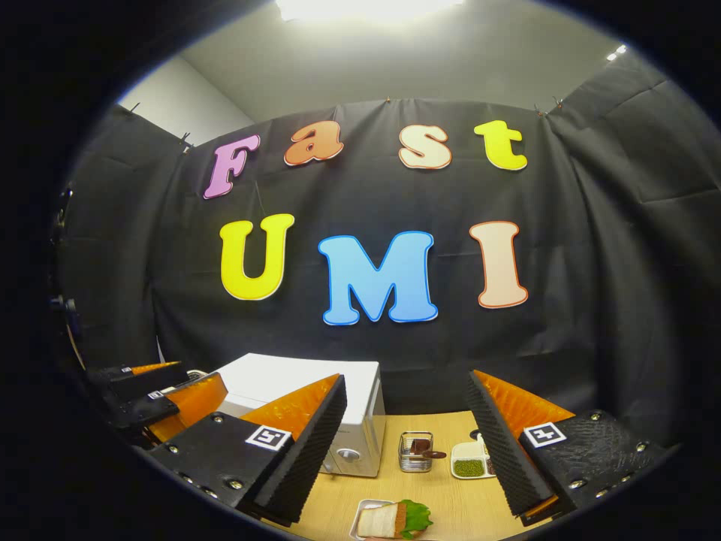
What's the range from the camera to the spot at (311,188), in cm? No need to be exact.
76 centimetres
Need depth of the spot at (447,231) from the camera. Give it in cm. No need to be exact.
71 centimetres
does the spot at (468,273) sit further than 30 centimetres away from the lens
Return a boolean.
True
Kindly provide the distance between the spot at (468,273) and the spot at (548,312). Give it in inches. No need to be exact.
13 inches
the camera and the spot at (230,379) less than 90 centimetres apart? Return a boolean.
True
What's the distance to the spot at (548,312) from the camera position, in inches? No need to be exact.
24 inches
